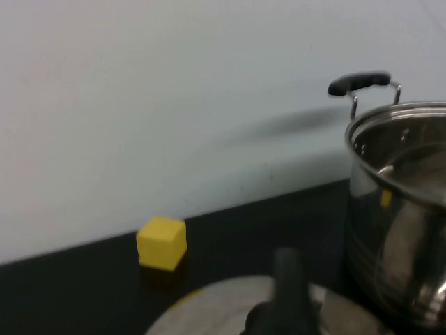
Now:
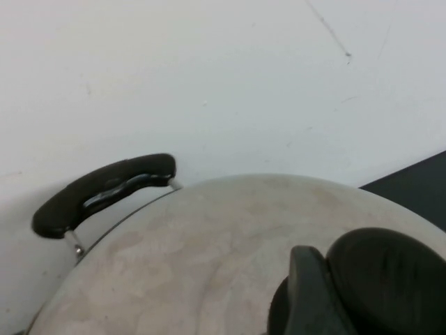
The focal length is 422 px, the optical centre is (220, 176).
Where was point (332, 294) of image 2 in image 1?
on the gripper
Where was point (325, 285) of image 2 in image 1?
on the gripper
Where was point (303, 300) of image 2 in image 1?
on the gripper
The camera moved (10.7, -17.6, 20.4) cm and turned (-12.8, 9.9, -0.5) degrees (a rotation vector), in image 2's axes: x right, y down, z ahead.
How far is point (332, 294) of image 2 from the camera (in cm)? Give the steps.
Match in image 1: it moves with the camera, so can't triangulate
Estimated depth ≈ 8.6 cm
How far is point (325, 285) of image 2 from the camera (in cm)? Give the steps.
Match in image 1: it moves with the camera, so can't triangulate
Estimated depth ≈ 8.9 cm
